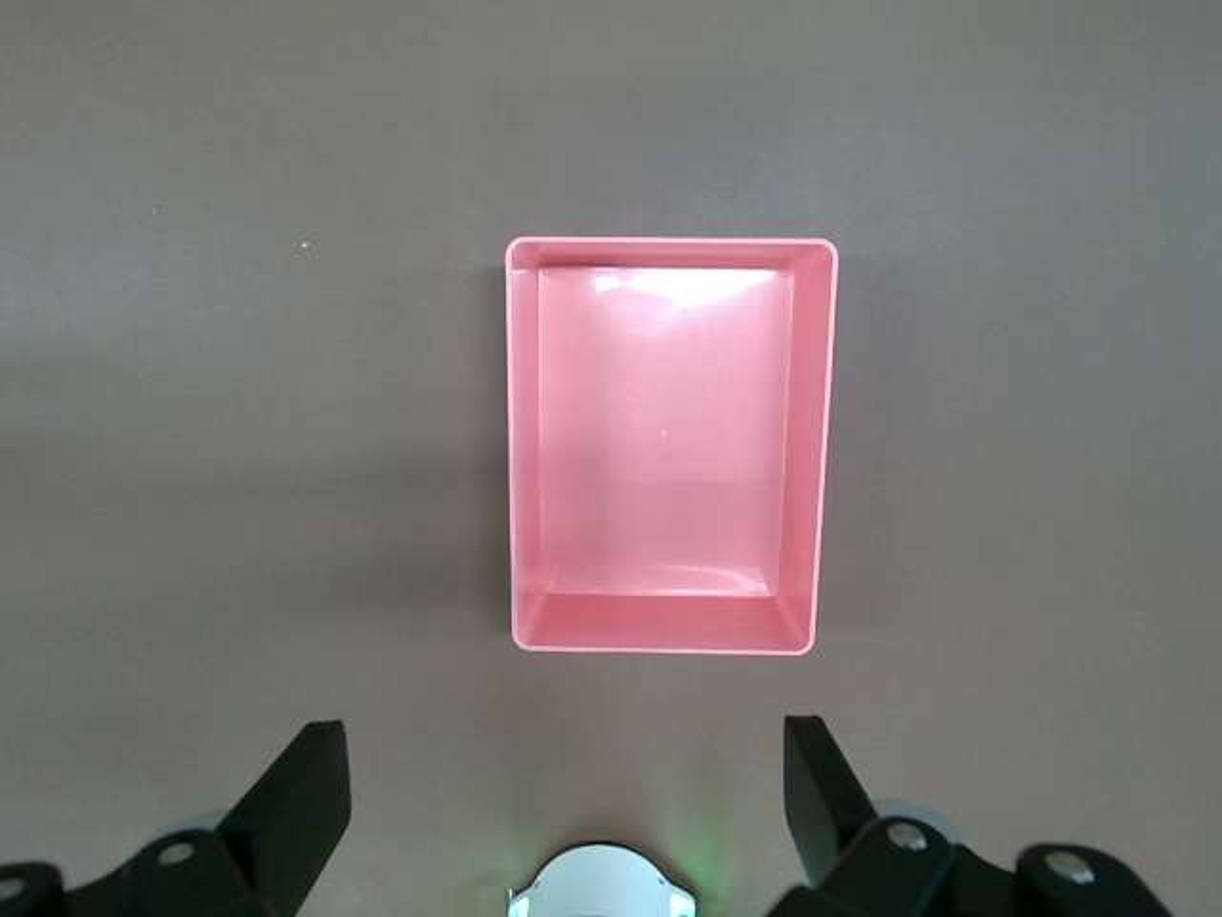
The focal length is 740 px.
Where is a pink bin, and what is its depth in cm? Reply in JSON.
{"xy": [669, 637], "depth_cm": 61.1}
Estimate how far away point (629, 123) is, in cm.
60.7
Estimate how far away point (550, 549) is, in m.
0.683
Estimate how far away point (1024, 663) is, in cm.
68.8
